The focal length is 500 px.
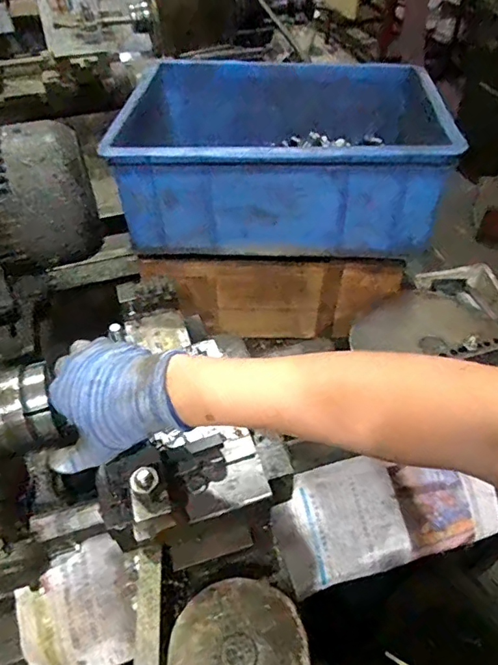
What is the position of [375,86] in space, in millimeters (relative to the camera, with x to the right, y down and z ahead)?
(189, -366, 742)

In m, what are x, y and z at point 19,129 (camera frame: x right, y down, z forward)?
(-0.297, -0.263, 0.645)

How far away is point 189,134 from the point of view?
0.802 meters

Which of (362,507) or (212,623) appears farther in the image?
(362,507)

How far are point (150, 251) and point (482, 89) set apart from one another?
2.244m

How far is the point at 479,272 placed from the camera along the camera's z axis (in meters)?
0.808

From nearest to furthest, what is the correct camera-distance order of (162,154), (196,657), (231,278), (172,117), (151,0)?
1. (196,657)
2. (162,154)
3. (231,278)
4. (172,117)
5. (151,0)

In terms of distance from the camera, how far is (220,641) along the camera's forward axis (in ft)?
1.178

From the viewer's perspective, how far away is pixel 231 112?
0.789 metres

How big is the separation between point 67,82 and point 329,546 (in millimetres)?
1115

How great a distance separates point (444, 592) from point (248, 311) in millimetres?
423

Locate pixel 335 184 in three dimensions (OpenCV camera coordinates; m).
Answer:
(0.098, -0.167, 0.561)

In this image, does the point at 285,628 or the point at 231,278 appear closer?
the point at 285,628

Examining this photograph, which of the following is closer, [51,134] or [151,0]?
[51,134]

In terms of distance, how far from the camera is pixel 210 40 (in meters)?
1.152

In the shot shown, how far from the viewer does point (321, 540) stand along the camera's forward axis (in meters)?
0.555

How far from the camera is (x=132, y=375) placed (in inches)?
14.00

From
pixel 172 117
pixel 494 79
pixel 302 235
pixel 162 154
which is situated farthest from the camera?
pixel 494 79

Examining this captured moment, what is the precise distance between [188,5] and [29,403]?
1063mm

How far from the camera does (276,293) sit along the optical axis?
0.700 meters

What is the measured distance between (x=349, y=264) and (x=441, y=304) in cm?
12.7

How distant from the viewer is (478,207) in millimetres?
2254

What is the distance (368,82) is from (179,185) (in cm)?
36.7
